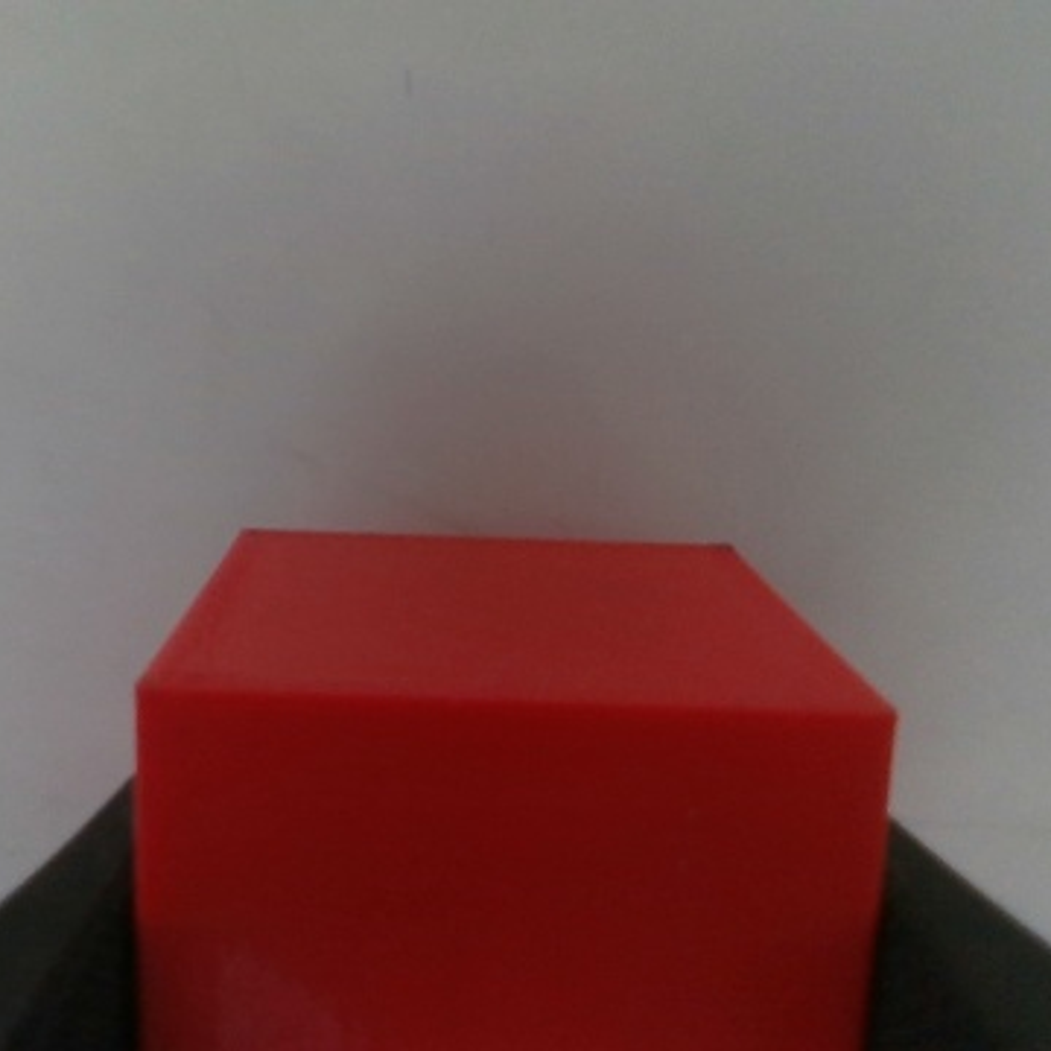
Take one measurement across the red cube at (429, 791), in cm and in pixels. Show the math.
Real span: about 5.3 cm
Opposite edges: (135, 791), (888, 791)
Span in pixels = 888 - 135 = 753 px
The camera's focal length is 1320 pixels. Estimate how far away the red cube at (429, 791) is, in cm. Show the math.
Distance from the camera = focal length * real span / span in pixels = 1320 * 5.3 / 753 = 9.3 cm
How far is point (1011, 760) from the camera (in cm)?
14.9
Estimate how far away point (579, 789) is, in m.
0.092
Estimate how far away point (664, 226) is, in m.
0.142
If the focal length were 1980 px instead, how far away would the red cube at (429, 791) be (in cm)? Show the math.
Distance from the camera = focal length * real span / span in pixels = 1980 * 5.3 / 753 = 13.9 cm
